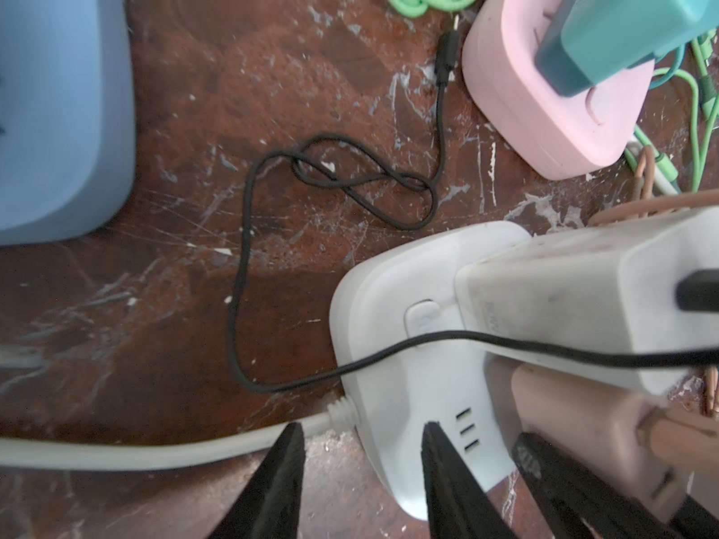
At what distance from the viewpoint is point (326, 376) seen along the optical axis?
119 millimetres

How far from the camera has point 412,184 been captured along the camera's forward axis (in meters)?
0.144

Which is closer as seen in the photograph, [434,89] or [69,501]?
[69,501]

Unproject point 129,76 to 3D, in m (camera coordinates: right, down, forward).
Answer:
(-0.075, -0.059, 0.099)

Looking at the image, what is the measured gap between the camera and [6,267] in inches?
3.71

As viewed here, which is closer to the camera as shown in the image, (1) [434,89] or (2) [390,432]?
(2) [390,432]

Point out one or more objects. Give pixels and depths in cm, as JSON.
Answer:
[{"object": "pink socket", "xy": [540, 107], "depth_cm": 13.7}, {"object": "desk", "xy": [120, 327], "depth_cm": 10.4}, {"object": "blue socket", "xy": [27, 154], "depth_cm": 7.3}, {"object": "teal plug", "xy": [633, 41], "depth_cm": 10.6}]

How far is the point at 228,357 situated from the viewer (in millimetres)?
116

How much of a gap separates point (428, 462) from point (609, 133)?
0.561ft

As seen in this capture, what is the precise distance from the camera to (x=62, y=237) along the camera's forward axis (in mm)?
93

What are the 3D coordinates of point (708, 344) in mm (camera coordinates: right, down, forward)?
(84, 17, 72)

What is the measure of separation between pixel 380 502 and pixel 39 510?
12.1 cm

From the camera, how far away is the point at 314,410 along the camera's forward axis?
127mm

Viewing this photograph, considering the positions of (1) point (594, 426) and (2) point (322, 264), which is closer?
(1) point (594, 426)

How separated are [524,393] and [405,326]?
0.147 feet

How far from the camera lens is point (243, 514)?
6.2 centimetres

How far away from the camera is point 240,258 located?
11.8 centimetres

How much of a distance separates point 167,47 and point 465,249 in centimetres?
13.0
